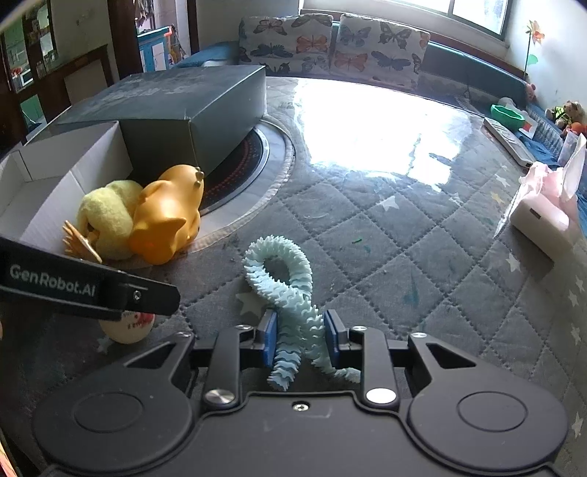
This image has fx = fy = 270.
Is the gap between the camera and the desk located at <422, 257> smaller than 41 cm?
yes
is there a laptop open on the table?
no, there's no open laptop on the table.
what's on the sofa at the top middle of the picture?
patterned cushions with butterflies
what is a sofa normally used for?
sitting on
